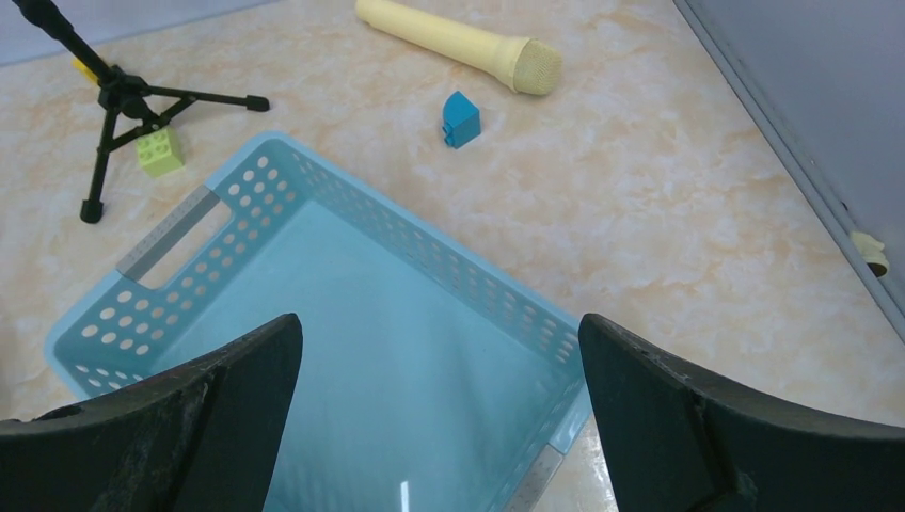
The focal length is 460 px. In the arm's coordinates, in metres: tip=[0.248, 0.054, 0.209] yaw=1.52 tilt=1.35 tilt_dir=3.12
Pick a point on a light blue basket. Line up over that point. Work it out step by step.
Light blue basket: pixel (427, 240)
Where the gripper would land: (476, 417)
Error right in the image ≈ -0.025 m
Error up in the image ≈ 0.102 m
Image right, in the arm's axes = (cos(yaw), sin(yaw)) = (cos(1.52), sin(1.52)) = (0.051, 0.999)
Image up, in the arm's axes = (-sin(yaw), cos(yaw)) = (-0.999, 0.051)
Move = error right · image right + error up · image up = -0.025 · (0.051, 0.999) + 0.102 · (-0.999, 0.051) = (-0.103, -0.020) m
New position = tip + move = (0.248, 0.054) + (-0.103, -0.020) = (0.145, 0.034) m
Distance to move = √((-0.103)² + (-0.020)²) = 0.105 m
Lined up to begin with (within 0.02 m)? 0.105 ≥ 0.02, so no
